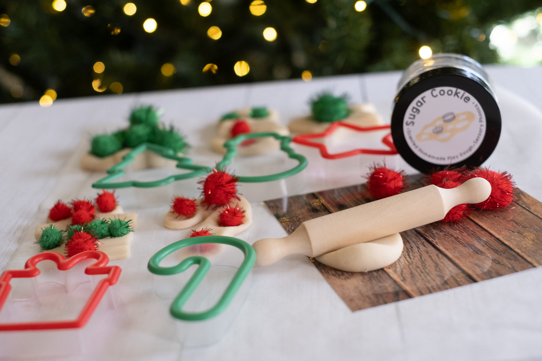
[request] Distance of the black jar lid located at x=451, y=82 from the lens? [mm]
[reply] Estimated at 466 mm.
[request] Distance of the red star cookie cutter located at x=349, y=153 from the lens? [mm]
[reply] Estimated at 511 mm.
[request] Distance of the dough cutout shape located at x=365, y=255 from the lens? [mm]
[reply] Estimated at 406 mm.
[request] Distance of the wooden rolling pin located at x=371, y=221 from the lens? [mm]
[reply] Estimated at 423 mm.
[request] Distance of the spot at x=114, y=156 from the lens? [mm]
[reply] Estimated at 546 mm.
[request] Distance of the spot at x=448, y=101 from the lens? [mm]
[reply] Estimated at 471 mm.
